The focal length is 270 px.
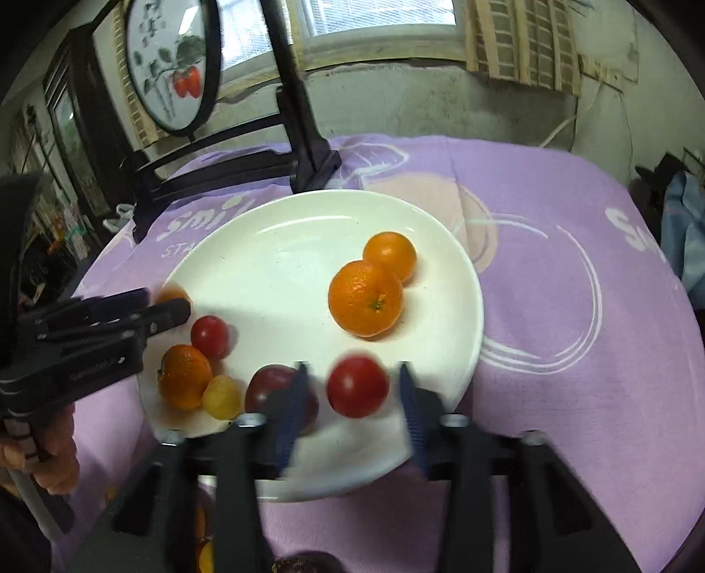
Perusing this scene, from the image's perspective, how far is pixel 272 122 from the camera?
253mm

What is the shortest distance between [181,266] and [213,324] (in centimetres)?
9.9

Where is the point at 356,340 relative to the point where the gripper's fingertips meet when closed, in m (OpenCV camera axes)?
(0.000, -0.010, 0.046)

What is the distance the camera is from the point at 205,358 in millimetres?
152

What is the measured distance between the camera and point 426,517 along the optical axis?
0.10 meters

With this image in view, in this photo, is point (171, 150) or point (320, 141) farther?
point (171, 150)

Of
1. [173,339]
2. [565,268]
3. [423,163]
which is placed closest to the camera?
[565,268]

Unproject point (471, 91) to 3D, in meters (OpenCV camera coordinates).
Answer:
(0.362, -0.647, 0.595)

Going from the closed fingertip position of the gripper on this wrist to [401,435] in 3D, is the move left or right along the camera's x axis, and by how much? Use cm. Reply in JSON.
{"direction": "right", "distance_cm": 2.1}

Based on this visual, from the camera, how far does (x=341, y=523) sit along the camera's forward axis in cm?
10.9

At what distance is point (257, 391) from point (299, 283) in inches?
4.32

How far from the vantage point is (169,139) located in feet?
2.89

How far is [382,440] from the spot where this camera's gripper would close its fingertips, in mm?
38

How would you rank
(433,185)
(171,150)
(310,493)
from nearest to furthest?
(310,493) → (433,185) → (171,150)

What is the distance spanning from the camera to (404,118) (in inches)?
29.07

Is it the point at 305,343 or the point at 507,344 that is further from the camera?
the point at 305,343

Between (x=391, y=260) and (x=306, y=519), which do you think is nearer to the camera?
(x=306, y=519)

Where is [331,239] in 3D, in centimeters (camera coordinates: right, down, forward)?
(-2.0, -5.4, 23.7)

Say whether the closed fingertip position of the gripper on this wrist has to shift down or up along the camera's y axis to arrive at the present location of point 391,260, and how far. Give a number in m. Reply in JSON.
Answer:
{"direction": "up", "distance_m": 0.062}

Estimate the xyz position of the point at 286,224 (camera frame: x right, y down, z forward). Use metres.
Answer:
(-0.066, -0.074, 0.252)

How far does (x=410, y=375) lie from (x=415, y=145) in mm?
339

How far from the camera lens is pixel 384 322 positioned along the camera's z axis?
0.505ft

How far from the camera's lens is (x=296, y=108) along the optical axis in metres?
0.23

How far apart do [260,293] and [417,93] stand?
82.7cm

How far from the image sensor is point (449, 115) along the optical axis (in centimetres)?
68.7

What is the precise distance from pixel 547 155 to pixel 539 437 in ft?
1.30

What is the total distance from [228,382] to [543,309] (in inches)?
8.35
